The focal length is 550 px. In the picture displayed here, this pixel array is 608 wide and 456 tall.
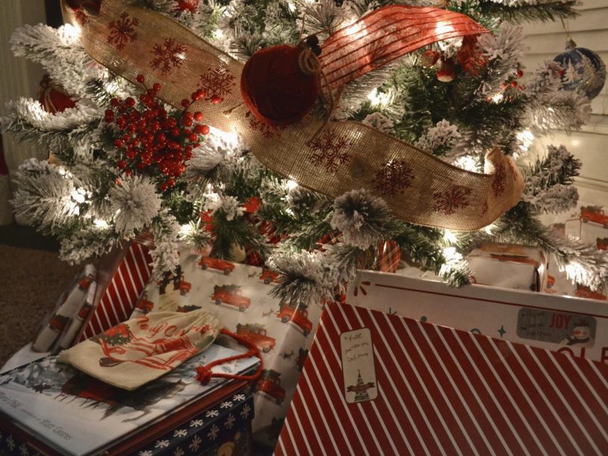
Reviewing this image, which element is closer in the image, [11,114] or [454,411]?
[454,411]

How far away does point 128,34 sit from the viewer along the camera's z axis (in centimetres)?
89

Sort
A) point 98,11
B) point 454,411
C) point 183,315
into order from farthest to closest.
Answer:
point 183,315 > point 98,11 > point 454,411

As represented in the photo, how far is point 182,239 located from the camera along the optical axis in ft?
3.33

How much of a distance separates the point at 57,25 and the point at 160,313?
2066mm

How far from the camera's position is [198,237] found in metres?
1.02

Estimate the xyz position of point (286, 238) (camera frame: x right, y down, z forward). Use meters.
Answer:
(-0.03, 0.02, 1.03)

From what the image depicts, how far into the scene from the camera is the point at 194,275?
117cm

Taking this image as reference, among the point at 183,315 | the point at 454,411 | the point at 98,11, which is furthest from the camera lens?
the point at 183,315

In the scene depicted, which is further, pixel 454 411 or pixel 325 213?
pixel 325 213

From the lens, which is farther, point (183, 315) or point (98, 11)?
point (183, 315)

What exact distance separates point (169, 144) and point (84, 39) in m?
0.24

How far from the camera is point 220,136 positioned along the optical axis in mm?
888

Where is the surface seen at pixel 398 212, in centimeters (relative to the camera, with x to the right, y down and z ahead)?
(14, -2, 80)

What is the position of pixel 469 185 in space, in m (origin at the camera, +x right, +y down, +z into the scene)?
(0.24, -0.06, 0.79)

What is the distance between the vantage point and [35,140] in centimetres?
93

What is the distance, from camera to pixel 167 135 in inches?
35.2

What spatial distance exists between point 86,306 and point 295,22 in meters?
0.82

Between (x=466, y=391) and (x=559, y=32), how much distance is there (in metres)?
1.05

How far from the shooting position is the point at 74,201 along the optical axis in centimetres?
87

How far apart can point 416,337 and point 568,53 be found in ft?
2.32

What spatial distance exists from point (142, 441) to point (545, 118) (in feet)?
2.58

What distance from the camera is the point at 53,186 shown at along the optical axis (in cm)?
85
